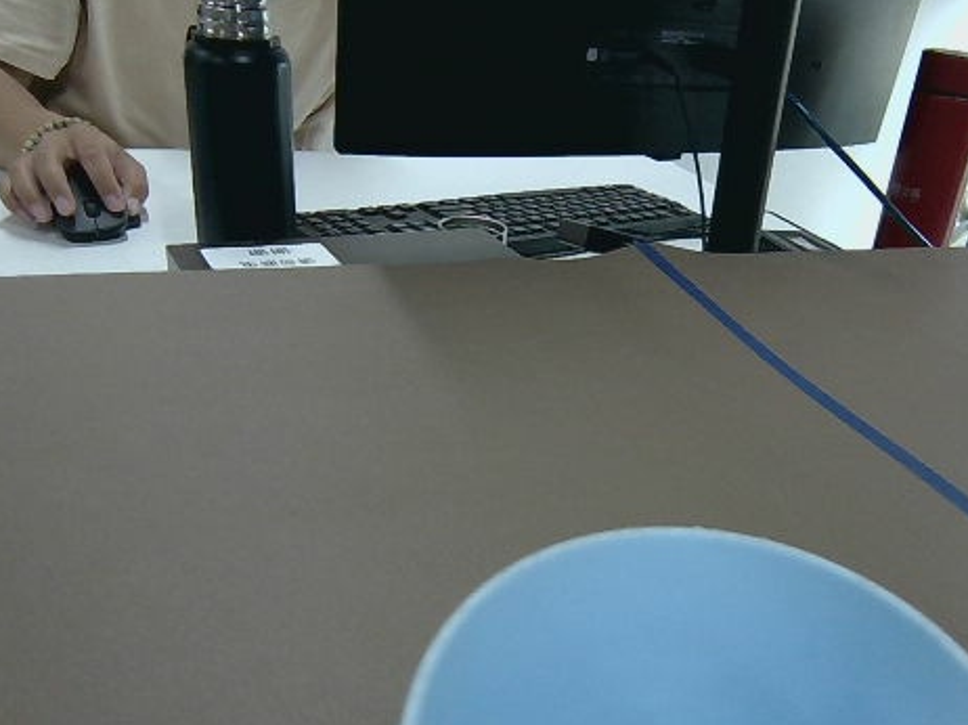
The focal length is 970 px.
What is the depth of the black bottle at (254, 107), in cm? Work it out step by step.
Real size ≈ 6.8 cm
Edges: (188, 109), (291, 106)
Apparent size = √((291 − 188)² + (109 − 106)²) = 103 px
Distance from the camera = focal length × real size ÷ apparent size = 970 × 6.8 ÷ 103 = 64.0 cm
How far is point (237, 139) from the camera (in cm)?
66.6
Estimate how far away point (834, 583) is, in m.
0.173
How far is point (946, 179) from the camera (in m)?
0.797
